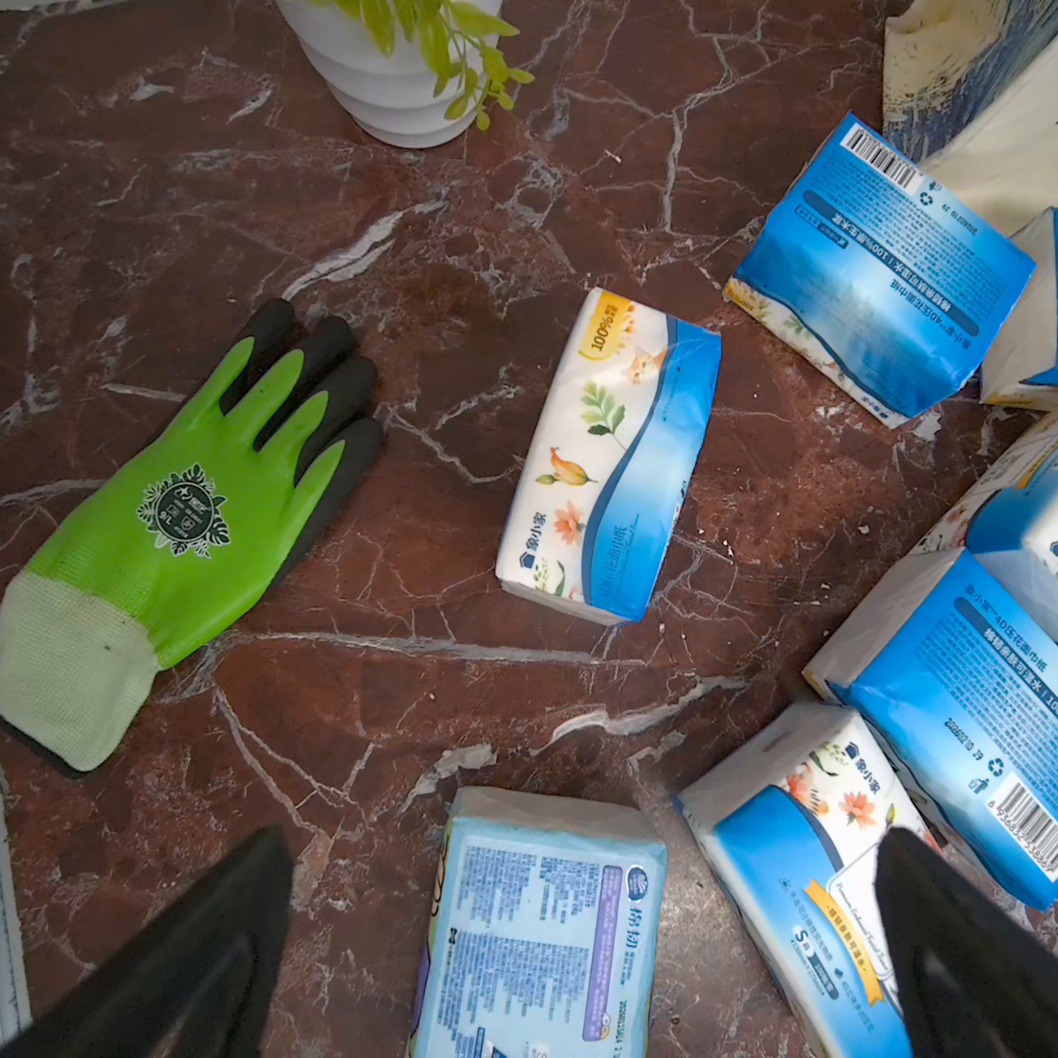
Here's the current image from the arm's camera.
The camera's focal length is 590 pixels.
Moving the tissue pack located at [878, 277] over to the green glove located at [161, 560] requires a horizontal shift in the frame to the left.
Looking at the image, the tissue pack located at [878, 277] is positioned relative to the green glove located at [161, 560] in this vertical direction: up.
